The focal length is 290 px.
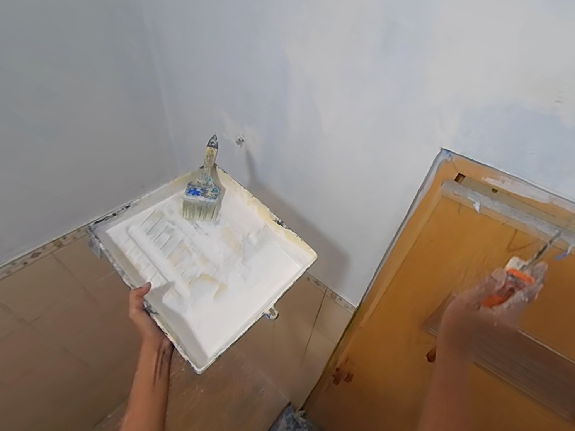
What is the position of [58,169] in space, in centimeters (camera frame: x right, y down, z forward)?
(-62.0, -12.4, 78.1)

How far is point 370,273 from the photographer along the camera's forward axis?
0.80 metres

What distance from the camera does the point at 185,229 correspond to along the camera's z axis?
60.7cm

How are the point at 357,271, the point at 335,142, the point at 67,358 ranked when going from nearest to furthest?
the point at 335,142 → the point at 357,271 → the point at 67,358

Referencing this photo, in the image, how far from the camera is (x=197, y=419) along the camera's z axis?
1900mm

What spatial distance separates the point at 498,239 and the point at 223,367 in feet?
6.74

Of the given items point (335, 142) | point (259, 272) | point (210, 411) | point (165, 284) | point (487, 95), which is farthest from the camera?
point (210, 411)

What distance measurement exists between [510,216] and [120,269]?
0.68 meters

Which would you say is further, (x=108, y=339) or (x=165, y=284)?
(x=108, y=339)

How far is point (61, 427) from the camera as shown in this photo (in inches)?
50.82

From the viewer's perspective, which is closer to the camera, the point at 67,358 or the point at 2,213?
the point at 2,213

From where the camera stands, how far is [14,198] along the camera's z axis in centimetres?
73.2

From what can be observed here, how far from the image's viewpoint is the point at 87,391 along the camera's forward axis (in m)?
1.36

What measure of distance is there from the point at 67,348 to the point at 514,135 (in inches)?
66.72

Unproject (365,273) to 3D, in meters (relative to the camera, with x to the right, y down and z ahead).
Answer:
(0.221, 0.165, 0.811)

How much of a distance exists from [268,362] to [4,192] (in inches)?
73.30

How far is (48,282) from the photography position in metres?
1.07

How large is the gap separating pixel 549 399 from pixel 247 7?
109.2cm

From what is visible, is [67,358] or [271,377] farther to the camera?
[271,377]

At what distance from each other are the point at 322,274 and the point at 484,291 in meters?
0.61

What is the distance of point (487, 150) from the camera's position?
46.7 cm

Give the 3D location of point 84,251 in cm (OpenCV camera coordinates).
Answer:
(-78.2, 14.0, 110.8)

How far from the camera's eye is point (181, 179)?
64.5 cm
